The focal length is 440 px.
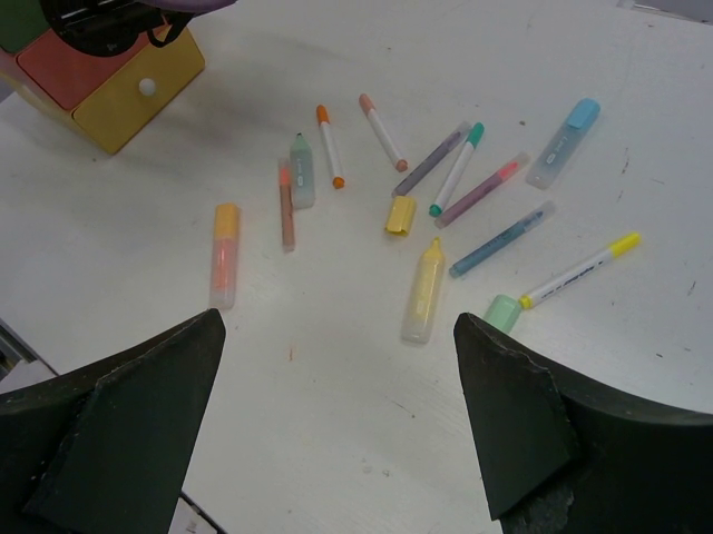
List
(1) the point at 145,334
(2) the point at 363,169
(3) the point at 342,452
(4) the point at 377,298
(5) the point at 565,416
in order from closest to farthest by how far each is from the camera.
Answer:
(5) the point at 565,416, (3) the point at 342,452, (4) the point at 377,298, (1) the point at 145,334, (2) the point at 363,169

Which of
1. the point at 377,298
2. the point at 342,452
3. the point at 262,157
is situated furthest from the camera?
the point at 262,157

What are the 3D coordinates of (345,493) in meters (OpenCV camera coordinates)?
(-0.009, 0.173, 0.340)

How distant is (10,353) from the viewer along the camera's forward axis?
0.455 meters

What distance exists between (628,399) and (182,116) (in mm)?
613

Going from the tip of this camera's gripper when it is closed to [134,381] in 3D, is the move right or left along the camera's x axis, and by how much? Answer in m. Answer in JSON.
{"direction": "left", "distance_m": 0.041}

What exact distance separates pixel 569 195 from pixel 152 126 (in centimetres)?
51.6

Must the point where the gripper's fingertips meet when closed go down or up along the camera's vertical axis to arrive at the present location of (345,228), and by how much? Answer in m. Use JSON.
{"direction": "up", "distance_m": 0.063}

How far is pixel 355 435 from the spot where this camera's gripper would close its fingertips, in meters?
0.239

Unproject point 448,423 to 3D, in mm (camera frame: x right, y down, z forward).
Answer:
(73, 120, 349)

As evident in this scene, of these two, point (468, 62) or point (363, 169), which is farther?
point (468, 62)

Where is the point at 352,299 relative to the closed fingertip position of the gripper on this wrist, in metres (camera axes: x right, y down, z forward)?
(0.002, 0.008, 0.263)

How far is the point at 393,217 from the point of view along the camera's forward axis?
42.8cm

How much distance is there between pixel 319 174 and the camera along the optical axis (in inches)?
19.17

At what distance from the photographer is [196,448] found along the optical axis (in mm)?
376

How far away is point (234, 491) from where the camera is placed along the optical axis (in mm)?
355

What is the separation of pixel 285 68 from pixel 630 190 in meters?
0.436

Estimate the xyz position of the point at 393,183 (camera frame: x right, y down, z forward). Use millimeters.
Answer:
(39, -96, 464)

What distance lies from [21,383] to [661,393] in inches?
22.95

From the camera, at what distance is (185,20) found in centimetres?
32.6

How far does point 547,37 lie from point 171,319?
536 mm

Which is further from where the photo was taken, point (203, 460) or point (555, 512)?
point (203, 460)

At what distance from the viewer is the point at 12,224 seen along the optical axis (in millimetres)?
540

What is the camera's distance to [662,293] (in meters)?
0.364

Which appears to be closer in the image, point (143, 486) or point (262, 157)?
point (143, 486)

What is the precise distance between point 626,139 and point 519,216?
0.142m

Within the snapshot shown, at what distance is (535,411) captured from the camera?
3.33 inches
